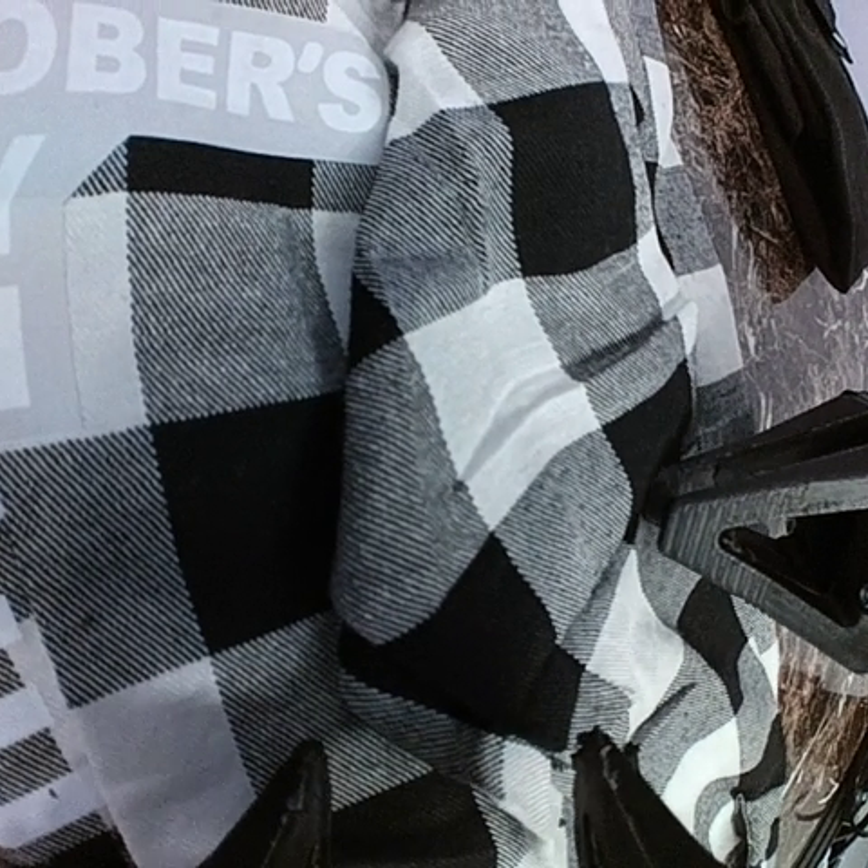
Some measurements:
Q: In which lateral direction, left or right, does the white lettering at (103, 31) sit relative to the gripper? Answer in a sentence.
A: Relative to my fingers, the white lettering at (103, 31) is on my left.
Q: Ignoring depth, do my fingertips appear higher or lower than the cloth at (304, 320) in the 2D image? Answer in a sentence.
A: The fingertips are lower in the 2D image.
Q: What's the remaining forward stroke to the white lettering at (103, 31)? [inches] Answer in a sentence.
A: Only counting the approach direction, the white lettering at (103, 31) is forward of the fingertip plane by 1.1 in.
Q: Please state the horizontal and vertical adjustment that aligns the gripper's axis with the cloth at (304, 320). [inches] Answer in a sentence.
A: The gripper should go 1.0 in to the left and 2.5 in up.
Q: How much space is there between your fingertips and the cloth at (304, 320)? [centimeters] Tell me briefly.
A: The cloth at (304, 320) lies roughly 7.7 cm from the fingertips.
